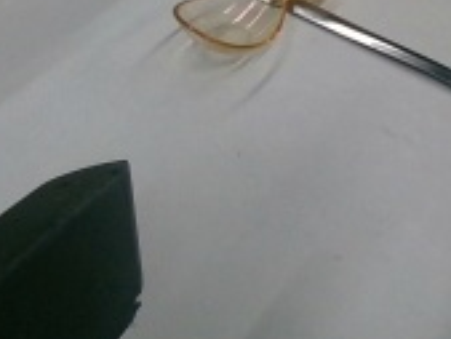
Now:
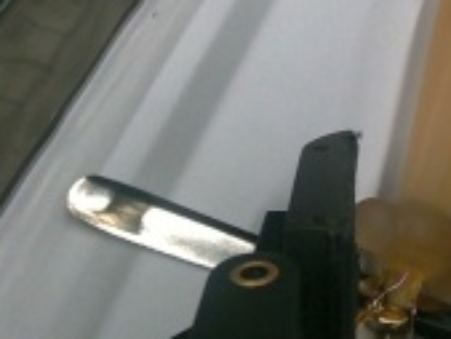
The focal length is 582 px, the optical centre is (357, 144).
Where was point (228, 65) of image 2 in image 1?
out of view
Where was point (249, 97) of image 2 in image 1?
out of view
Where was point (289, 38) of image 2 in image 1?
out of view
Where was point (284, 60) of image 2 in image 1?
out of view
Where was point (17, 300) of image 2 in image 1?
out of view
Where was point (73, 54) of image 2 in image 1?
out of view
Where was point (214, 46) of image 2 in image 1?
out of view
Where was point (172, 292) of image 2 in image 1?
out of view
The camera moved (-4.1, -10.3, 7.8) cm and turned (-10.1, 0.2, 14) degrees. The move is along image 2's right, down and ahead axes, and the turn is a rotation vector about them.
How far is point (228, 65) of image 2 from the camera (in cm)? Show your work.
Same point in image 1: out of view, so can't triangulate
Depth by eye ≈ 13.5 cm
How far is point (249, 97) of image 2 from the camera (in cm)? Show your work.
Same point in image 1: out of view, so can't triangulate
Depth by eye ≈ 13.1 cm
